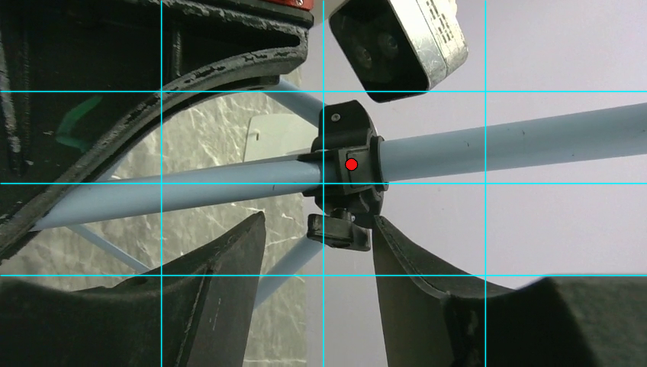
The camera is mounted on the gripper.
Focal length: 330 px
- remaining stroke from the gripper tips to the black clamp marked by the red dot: 0.008 m
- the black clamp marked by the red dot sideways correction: 0.015 m right
